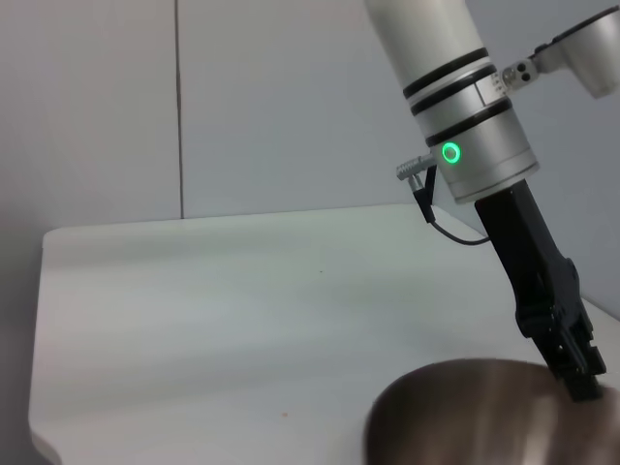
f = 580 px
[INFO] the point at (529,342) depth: 23.9 inches.
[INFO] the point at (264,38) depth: 30.8 inches.
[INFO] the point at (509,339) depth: 23.9 inches.
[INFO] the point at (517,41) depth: 29.9 inches.
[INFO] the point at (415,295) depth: 26.8 inches.
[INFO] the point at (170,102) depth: 30.4 inches.
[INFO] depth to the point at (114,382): 19.7 inches.
